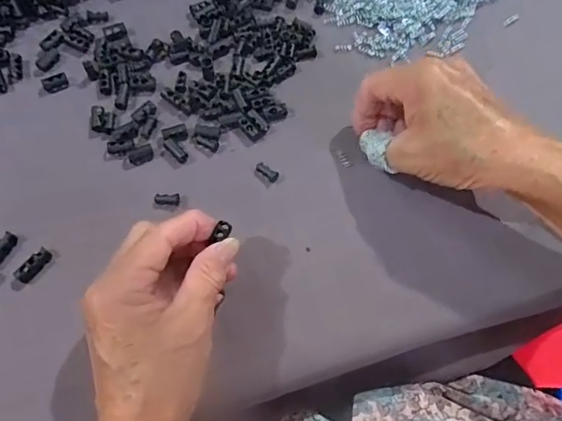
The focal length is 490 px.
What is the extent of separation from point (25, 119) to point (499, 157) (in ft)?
1.073

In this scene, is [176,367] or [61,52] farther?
[61,52]

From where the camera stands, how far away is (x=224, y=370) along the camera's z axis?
28.5cm

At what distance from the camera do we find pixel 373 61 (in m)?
0.389

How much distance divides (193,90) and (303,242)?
0.475ft

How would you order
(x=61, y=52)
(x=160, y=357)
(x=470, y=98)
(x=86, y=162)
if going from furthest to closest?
1. (x=61, y=52)
2. (x=86, y=162)
3. (x=470, y=98)
4. (x=160, y=357)

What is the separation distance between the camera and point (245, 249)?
31.4cm

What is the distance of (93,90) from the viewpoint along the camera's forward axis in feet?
1.215

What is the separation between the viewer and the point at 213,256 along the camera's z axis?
0.273 m

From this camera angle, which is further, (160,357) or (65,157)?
(65,157)

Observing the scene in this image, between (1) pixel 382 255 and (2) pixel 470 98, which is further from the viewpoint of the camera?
(1) pixel 382 255

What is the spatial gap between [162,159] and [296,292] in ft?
0.444

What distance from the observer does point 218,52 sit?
1.268ft

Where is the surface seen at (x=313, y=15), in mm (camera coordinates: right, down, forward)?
(27, -162, 405)

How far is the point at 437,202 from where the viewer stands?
1.125 ft

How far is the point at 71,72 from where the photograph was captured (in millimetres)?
380

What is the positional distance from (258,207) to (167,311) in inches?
4.22

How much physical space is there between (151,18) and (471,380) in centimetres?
38.8

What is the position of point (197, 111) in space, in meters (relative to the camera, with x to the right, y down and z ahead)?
(-0.063, -0.074, 0.363)

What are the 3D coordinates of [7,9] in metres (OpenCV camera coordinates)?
(-0.217, -0.160, 0.386)

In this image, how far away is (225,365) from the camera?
28.6cm

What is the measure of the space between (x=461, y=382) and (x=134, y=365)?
0.861 feet

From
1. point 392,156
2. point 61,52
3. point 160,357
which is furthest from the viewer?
point 61,52
